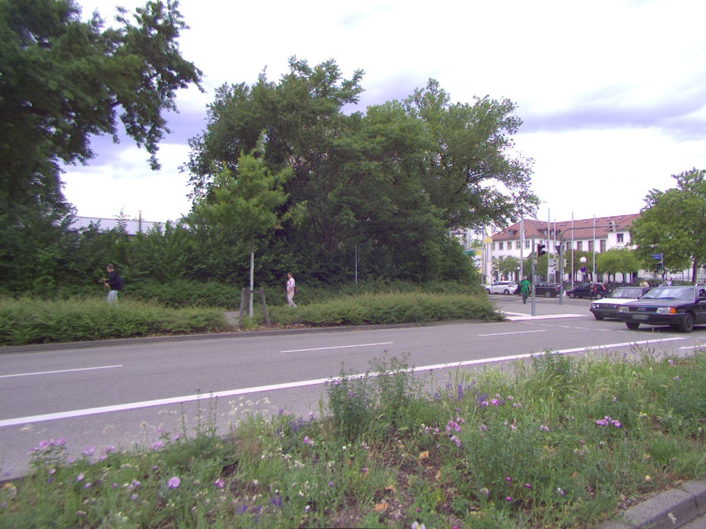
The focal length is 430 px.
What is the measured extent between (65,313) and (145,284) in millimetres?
7009

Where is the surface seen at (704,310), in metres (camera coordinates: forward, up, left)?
(14.25, -1.42, -11.30)

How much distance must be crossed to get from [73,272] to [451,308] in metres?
14.1

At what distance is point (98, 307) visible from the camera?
1062 centimetres

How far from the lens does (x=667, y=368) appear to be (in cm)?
610

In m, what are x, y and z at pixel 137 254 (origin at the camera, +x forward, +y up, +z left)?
(17.28, 0.40, 8.70)

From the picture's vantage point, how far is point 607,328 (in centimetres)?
1318

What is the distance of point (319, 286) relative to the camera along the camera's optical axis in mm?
21096

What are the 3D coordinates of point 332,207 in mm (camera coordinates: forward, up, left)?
(26109, 3284, 1275)

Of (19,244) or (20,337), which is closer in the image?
(20,337)

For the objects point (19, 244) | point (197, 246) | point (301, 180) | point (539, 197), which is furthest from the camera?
point (539, 197)

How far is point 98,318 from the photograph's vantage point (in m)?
10.3

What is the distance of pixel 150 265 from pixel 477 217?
79.3 ft

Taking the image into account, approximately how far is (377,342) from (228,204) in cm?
585

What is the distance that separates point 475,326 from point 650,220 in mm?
39378

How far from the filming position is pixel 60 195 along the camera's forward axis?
108 feet

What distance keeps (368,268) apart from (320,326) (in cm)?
1133

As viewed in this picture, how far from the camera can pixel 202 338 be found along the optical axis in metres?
10.7

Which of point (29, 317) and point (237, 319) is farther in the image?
point (237, 319)

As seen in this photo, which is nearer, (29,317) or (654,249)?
(29,317)

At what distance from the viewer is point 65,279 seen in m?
15.8

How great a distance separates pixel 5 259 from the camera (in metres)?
14.9

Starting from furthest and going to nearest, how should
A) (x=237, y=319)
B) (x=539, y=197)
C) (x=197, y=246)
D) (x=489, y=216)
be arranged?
1. (x=489, y=216)
2. (x=539, y=197)
3. (x=197, y=246)
4. (x=237, y=319)
